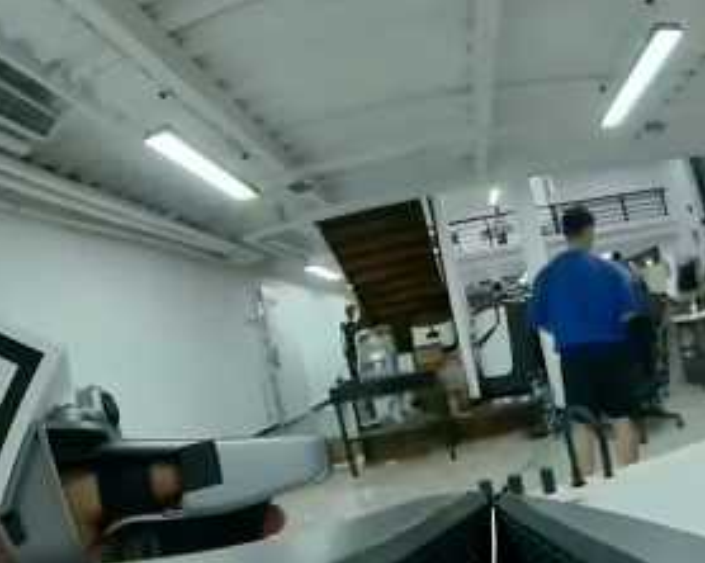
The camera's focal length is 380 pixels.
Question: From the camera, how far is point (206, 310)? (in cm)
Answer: 426.0 cm

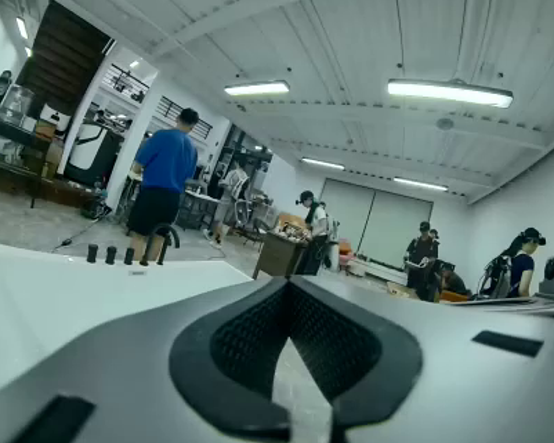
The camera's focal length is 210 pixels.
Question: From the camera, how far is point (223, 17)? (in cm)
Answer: 140.1 cm

